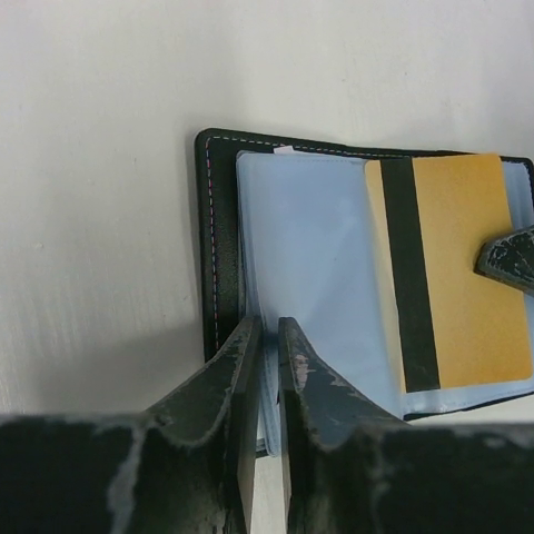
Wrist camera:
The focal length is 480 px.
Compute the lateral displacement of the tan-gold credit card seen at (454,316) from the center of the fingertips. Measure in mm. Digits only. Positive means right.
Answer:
69
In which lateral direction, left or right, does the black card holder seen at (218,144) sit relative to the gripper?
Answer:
left
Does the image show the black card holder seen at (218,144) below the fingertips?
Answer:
no
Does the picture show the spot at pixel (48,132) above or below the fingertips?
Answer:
above
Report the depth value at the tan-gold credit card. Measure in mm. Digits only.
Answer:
178
